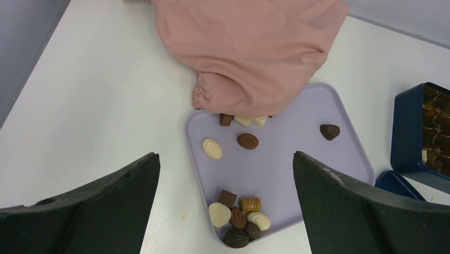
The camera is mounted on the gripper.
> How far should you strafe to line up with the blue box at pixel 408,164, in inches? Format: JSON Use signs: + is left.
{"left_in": -12.7}
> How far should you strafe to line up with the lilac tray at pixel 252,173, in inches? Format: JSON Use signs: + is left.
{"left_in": -1.6}
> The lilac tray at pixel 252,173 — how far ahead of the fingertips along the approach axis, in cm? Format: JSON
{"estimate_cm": 10.0}
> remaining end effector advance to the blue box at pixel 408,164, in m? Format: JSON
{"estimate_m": 0.124}
